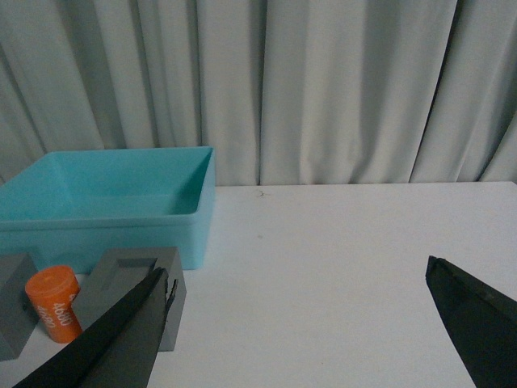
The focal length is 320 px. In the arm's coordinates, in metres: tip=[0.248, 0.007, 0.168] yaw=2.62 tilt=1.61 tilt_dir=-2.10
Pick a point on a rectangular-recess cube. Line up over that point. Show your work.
Rectangular-recess cube: pixel (18, 317)
Going straight down, the gripper lands: below the image
Error right in the image ≈ -0.295 m
Error up in the image ≈ 0.189 m
Image right, in the arm's axes = (cos(yaw), sin(yaw)) = (cos(2.62), sin(2.62)) = (-0.867, 0.498)
Image up, in the arm's axes = (-sin(yaw), cos(yaw)) = (-0.498, -0.867)
Move = error right × image right + error up × image up = -0.295 × (-0.867, 0.498) + 0.189 × (-0.498, -0.867) = (0.162, -0.311) m
Goal = tip + move = (0.248, 0.007) + (0.162, -0.311) = (0.410, -0.304) m
Length of the move = √(0.162² + (-0.311)²) = 0.351 m
Lined up to begin with (within 0.02 m)? 0.351 ≥ 0.02, so no
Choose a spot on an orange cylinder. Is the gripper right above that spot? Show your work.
Orange cylinder: pixel (52, 288)
Going straight down, the gripper lands: below the image
Error right in the image ≈ -0.239 m
Error up in the image ≈ 0.188 m
Image right, in the arm's axes = (cos(yaw), sin(yaw)) = (cos(2.62), sin(2.62)) = (-0.867, 0.498)
Image up, in the arm's axes = (-sin(yaw), cos(yaw)) = (-0.498, -0.867)
Move = error right × image right + error up × image up = -0.239 × (-0.867, 0.498) + 0.188 × (-0.498, -0.867) = (0.114, -0.282) m
Goal = tip + move = (0.248, 0.007) + (0.114, -0.282) = (0.362, -0.275) m
Length of the move = √(0.114² + (-0.282)²) = 0.304 m
Lined up (within 0.02 m)? 0.304 ≥ 0.02, so no
